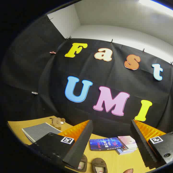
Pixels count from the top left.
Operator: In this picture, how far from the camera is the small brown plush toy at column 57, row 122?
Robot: About 73.5 centimeters.
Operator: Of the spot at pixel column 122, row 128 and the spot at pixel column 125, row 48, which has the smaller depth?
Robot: The spot at pixel column 122, row 128.
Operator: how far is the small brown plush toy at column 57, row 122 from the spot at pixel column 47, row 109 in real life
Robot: About 45.0 centimeters.
